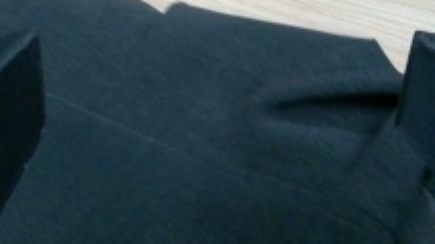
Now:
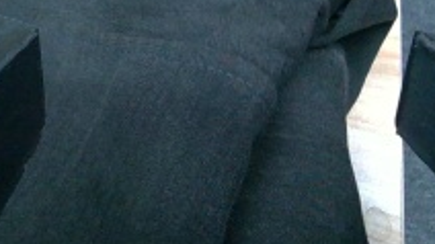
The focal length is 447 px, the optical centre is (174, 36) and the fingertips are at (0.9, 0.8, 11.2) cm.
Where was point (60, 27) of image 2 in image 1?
[189, 150]
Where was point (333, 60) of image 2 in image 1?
[426, 203]
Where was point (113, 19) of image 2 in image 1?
[243, 155]
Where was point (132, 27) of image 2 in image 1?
[261, 166]
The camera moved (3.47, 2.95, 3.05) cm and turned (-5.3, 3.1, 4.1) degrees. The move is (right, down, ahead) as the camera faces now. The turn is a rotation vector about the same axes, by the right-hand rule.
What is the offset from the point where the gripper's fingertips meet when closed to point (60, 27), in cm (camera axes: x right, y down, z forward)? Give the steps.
In image 1: (189, 150)
Lens distortion: small
Without the rotation = (189, 150) rotated by (5.3, -3.1, -4.1) degrees = (171, 106)
Shift in x = 171 − 60 = 111 px
Pixels from centre = 171 − 174 = -3 px
Depth = (focal length × move right − pixels from centre × move ahead) / shift = (447 × 3.47 − (-3) × 3.05) / 111 = (1551.09 − (-9.15)) / 111 = 1560.24 / 111 = 14.1 cm
Right of the camera = (x − centre x) × depth / focal length = (60 − 174) × 14.1 / 447 = -3.6 cm
Down from the camera = (y − centre y) × depth / focal length = (27 − 36) × 14.1 / 447 = -0.3 cm
Offset = (right, down, depth) − fingertips = (-3.6, -0.3, 14.1) − (0.9, 0.8, 11.2) = (-4.5, -1.1, 2.9) cm
Between the fingers? no
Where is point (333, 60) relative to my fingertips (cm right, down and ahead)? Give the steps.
In image 1: (426, 203)
Lens distortion: small
Without the rotation = (426, 203) rotated by (5.3, -3.1, -4.1) degrees = (398, 137)
Shift in y = 137 − 60 = 77 px
Pixels from centre = 137 − 36 = 101 px
Depth = (focal length × move down − pixels from centre × move ahead) / shift = (447 × 2.95 − 101 × 3.05) / 77 = (1318.65 − 308.05) / 77 = 1010.6 / 77 = 13.1 cm
Right of the camera = (x − centre x) × depth / focal length = (333 − 174) × 13.1 / 447 = 4.7 cm
Down from the camera = (y − centre y) × depth / focal length = (60 − 36) × 13.1 / 447 = 0.7 cm
Offset = (right, down, depth) − fingertips = (4.7, 0.7, 13.1) − (0.9, 0.8, 11.2) = (3.8, -0.1, 1.9) cm
Between the fingers? no
